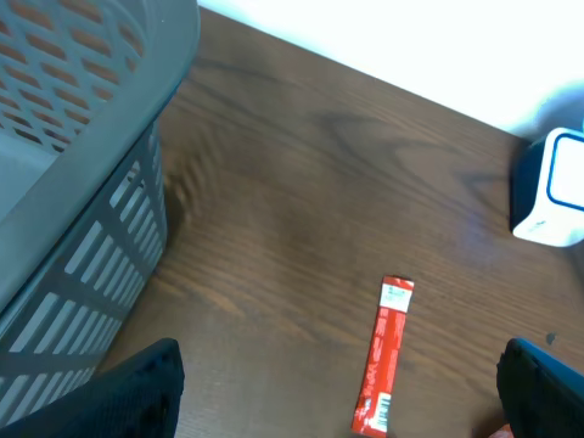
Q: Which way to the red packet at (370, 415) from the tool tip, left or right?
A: Right.
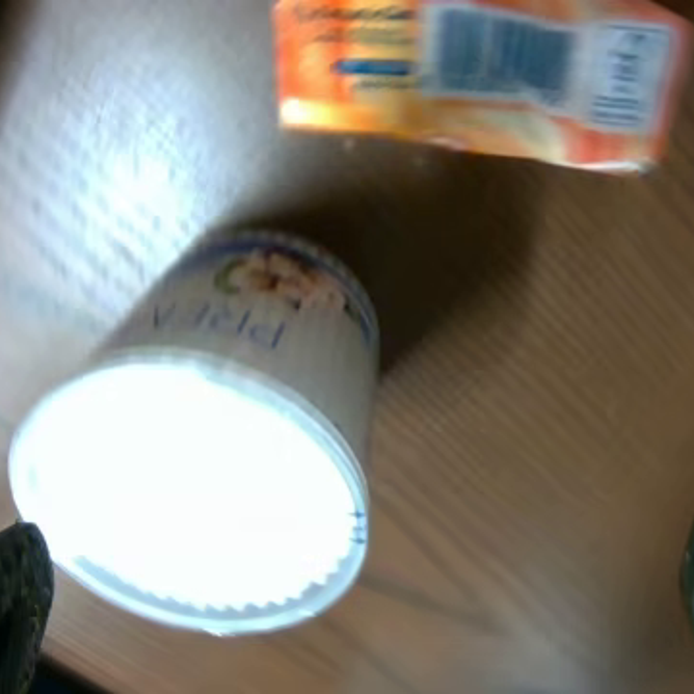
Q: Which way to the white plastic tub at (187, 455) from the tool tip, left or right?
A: Left.
